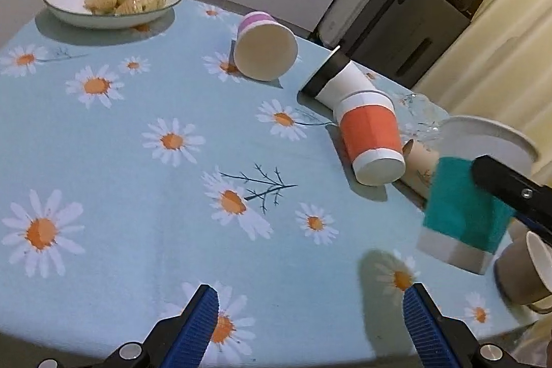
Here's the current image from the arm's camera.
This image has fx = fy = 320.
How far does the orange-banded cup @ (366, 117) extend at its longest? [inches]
about 4.2 in
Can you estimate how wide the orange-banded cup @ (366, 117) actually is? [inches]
about 2.4 in
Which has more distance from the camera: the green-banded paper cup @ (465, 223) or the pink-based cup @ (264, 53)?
the pink-based cup
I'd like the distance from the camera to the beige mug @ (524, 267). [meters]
about 0.346 m
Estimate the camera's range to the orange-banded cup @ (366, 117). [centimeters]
about 32.2 cm
